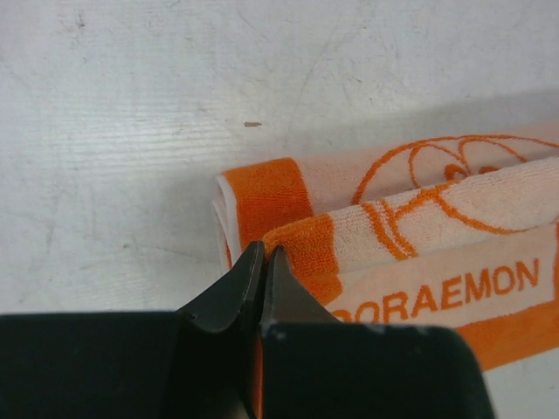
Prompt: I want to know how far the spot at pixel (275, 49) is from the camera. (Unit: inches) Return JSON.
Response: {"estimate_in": 9.7}

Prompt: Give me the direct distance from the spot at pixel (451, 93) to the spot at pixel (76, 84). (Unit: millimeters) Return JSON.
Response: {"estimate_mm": 283}

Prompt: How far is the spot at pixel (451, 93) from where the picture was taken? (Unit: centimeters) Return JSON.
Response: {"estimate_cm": 28.5}

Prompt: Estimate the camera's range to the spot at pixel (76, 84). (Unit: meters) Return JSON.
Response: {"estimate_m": 0.218}

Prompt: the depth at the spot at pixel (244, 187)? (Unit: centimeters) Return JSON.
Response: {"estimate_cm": 17.8}

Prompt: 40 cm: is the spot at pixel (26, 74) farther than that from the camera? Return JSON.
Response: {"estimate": false}

